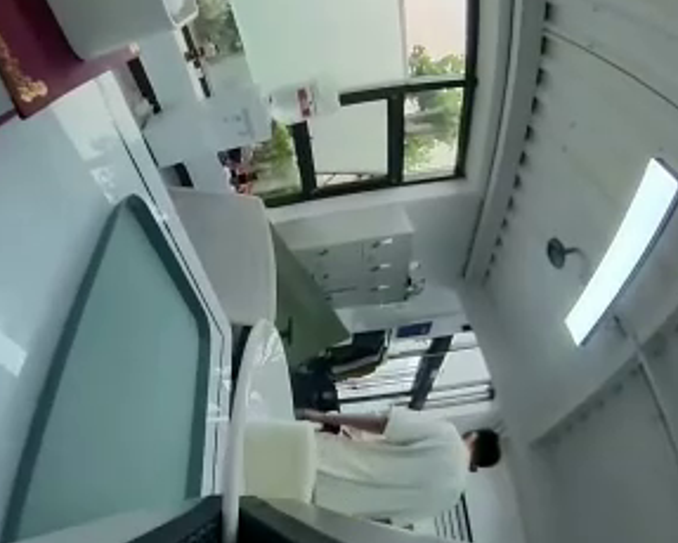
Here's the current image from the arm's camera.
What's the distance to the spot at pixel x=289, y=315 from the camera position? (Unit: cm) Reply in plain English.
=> The camera is separated from the spot at pixel x=289, y=315 by 323.0 cm.
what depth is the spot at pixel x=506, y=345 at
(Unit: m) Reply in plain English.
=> The distance between the lens and the spot at pixel x=506, y=345 is 3.738 m.
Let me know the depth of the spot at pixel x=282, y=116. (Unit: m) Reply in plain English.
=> Along the camera's viewing axis, the spot at pixel x=282, y=116 is 2.322 m out.
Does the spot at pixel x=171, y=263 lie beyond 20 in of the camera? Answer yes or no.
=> No
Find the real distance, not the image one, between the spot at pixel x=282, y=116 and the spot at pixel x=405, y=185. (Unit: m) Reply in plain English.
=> Measured in 3D, the distance from the spot at pixel x=282, y=116 to the spot at pixel x=405, y=185 is 1.658 m.
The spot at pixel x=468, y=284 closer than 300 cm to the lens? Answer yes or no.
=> No
